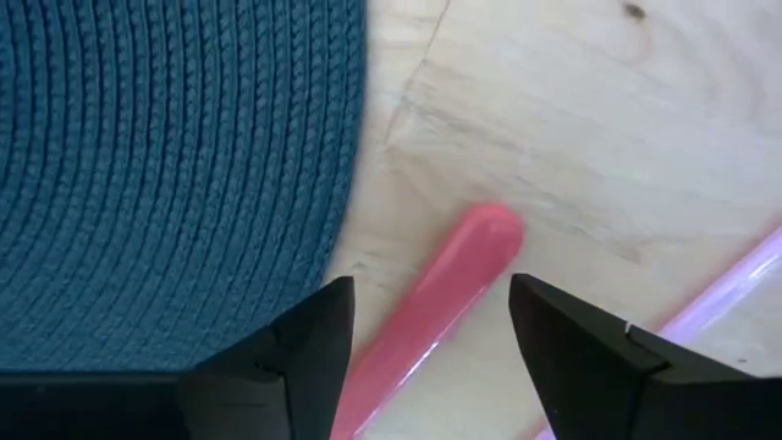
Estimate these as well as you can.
To put the pink straw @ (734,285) on the opposite side of the pink handle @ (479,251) in the camera's view, should it be moved left or right? -> Left.
To put the pink straw on the opposite side of the pink handle in the camera's view, should it be moved right or left? -> Left.
